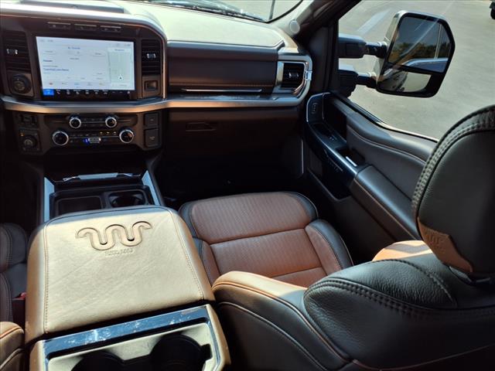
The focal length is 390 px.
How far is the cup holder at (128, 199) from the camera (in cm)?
122.5
